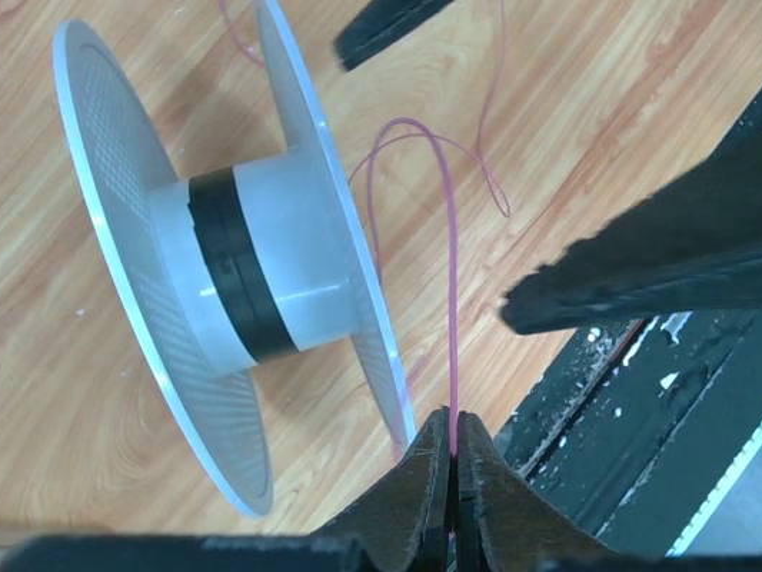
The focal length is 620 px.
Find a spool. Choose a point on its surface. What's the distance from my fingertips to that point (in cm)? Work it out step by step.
Where the fingertips would meet: pixel (452, 421), depth ~ 14.9 cm
Spool: pixel (235, 246), depth ~ 22.1 cm
Forward = object depth - fingertip depth = 22.1 - 14.9 = 7.2 cm
Right of the fingertips ~ -7.8 cm
Down from the fingertips ~ -5.4 cm
Distance = sqrt(forward**2 + right**2 + down**2) = sqrt(7.2**2 + (-7.8)**2 + (-5.4)**2) = 11.9 cm
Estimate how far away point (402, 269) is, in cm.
37.6
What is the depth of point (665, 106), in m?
0.410
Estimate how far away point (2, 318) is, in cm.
32.6
